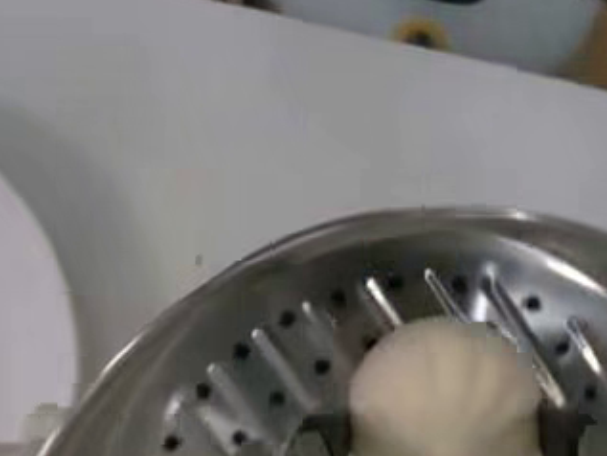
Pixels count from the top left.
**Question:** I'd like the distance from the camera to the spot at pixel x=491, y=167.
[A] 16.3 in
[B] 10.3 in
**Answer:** A

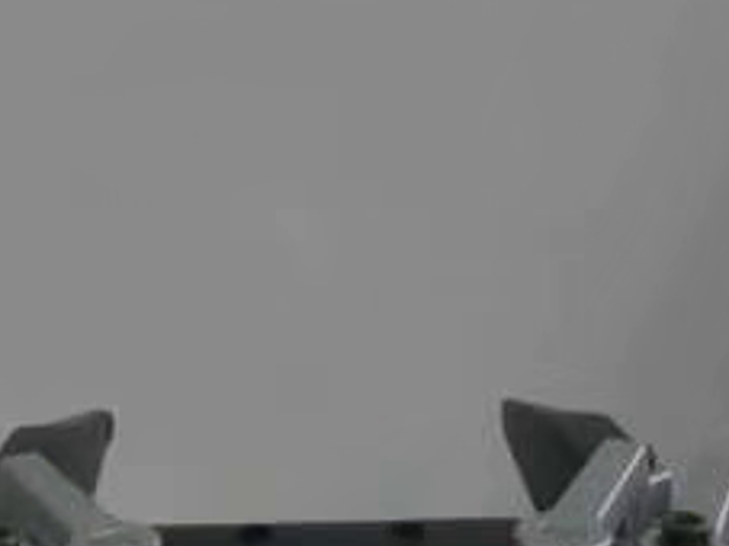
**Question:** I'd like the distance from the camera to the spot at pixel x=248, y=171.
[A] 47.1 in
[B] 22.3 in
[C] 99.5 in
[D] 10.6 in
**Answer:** B

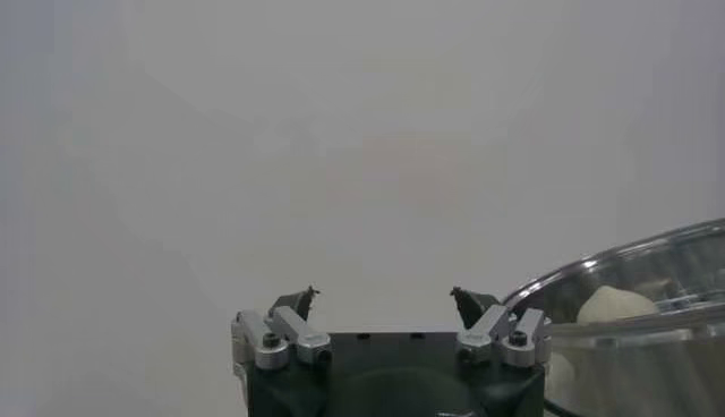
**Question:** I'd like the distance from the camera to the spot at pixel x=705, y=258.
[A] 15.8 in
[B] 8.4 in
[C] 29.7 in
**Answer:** A

